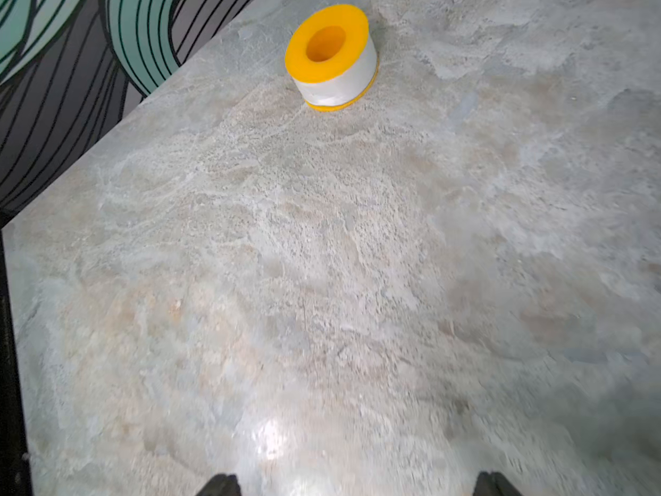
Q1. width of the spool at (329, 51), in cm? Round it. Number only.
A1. 5

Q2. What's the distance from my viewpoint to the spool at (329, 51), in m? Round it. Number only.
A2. 0.24

